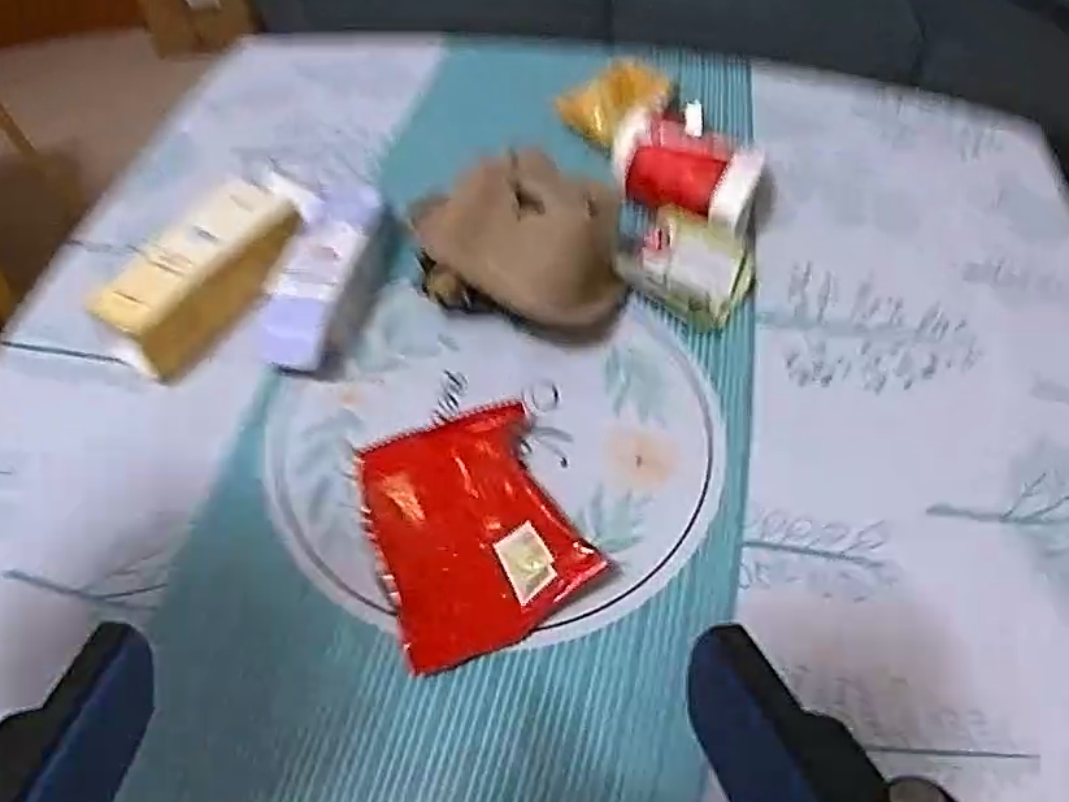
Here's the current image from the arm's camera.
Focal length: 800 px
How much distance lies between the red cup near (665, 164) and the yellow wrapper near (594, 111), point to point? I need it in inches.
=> 3.6
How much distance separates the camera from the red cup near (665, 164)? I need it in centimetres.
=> 38.3
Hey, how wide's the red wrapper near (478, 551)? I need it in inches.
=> 2.8
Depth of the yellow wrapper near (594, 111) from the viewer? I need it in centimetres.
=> 45.3
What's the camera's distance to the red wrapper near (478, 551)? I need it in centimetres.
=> 30.4
